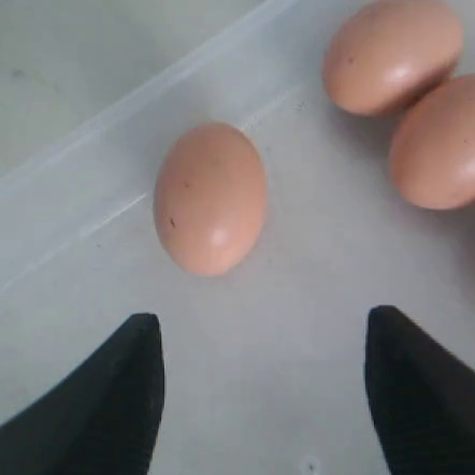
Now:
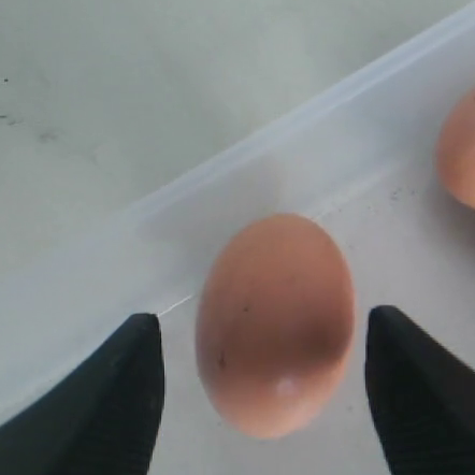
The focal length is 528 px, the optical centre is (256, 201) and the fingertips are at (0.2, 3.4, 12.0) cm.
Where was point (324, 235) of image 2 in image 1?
[244, 138]
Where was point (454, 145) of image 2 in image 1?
[331, 64]
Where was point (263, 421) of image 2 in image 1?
[204, 261]
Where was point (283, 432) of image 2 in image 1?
[219, 269]
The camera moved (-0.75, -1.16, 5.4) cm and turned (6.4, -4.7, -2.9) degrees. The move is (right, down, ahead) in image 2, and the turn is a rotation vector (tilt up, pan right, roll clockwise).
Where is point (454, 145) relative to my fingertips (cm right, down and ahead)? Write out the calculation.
In image 1: (331, 64)
Lens distortion: small
With the camera's turn undone = (331, 64) rotated by (-6.4, 4.7, 2.9) degrees = (379, 129)
Disparity in x = 379 - 454 = -75 px
Pixels from centre = 379 - 256 = 123 px
Depth = (focal length * move right - pixels from centre * move ahead) / disparity = (528 * (-0.75) - 123 * 5.4) / (-75) = (-396 - 664.2) / (-75) = -1060.2 / (-75) = 14.1 cm
Right of the camera = (x - centre x) * depth / focal length = (454 - 256) * 14.1 / 528 = 5.3 cm
Down from the camera = (y - centre y) * depth / focal length = (145 - 201) * 14.1 / 528 = -1.5 cm
From the fingertips = (right, down, depth) - fingertips = (5.3, -1.5, 14.1) - (0.2, 3.4, 12.0) = (5.1, -4.9, 2.1) cm
Between the fingers? no
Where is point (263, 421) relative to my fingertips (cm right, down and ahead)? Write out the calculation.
In image 1: (204, 261)
Lens distortion: small
With the camera's turn undone = (204, 261) rotated by (-6.4, 4.7, 2.9) degrees = (242, 320)
Disparity in y = 320 - 421 = -101 px
Pixels from centre = 320 - 201 = 119 px
Depth = (focal length * move down - pixels from centre * move ahead) / disparity = (528 * (-1.16) - 119 * 5.4) / (-101) = (-612.48 - 642.6) / (-101) = -1255.08 / (-101) = 12.4 cm
Right of the camera = (x - centre x) * depth / focal length = (263 - 256) * 12.4 / 528 = 0.2 cm
Down from the camera = (y - centre y) * depth / focal length = (421 - 201) * 12.4 / 528 = 5.2 cm
From the fingertips = (right, down, depth) - fingertips = (0.2, 5.2, 12.4) - (0.2, 3.4, 12.0) = (0.0, 1.8, 0.4) cm
Between the fingers? no
